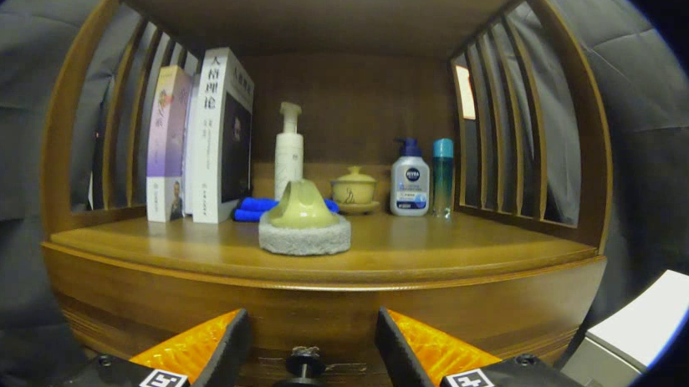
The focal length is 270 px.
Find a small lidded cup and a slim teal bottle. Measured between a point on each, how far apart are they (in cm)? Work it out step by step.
Small lidded cup: at (354, 190), depth ≈ 40.9 cm
Slim teal bottle: at (442, 175), depth ≈ 41.3 cm
Gap in the image plane ≈ 15.1 cm
Depth gap = 41.3 − 40.9 = 0.4 cm
Straight-line distance = √(gap in the image plane² + depth gap²) = √(15.1² + 0.4²) = 15.1 cm
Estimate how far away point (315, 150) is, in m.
0.499
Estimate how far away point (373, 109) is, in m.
0.488
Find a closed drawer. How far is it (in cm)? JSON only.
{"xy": [313, 326], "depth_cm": 15.3}
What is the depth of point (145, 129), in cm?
32.5
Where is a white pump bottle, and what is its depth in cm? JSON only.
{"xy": [288, 150], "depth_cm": 39.7}
